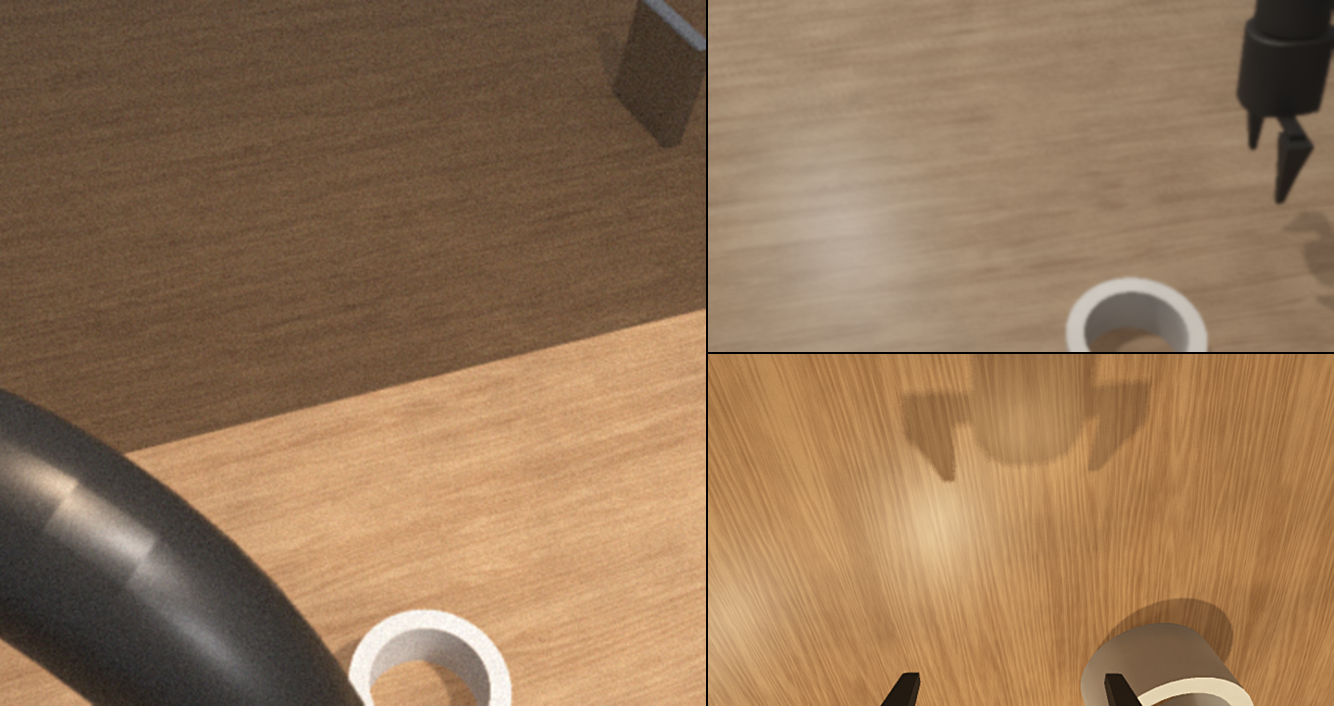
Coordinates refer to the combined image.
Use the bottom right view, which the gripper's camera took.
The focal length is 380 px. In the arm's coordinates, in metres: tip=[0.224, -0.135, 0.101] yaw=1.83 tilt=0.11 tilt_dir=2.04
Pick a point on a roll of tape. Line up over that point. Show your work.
Roll of tape: pixel (1163, 669)
Spot straight below the gripper: (996, 548)
Gap right in the image ≈ 0.097 m
Gap up in the image ≈ -0.066 m
Image right, in the arm's axes = (cos(yaw), sin(yaw)) = (cos(1.83), sin(1.83)) = (-0.256, 0.967)
Image up, in the arm's axes = (-sin(yaw), cos(yaw)) = (-0.967, -0.256)
Move = gap right · image right + gap up · image up = 0.097 · (-0.256, 0.967) + (-0.066) · (-0.967, -0.256) = (0.039, 0.111) m
Target = tip + move = (0.224, -0.135) + (0.039, 0.111) = (0.263, -0.024) m
Length of the move = √(0.039² + 0.111²) = 0.118 m
Lined up already (within 0.02 m)? 0.118 ≥ 0.02, so no
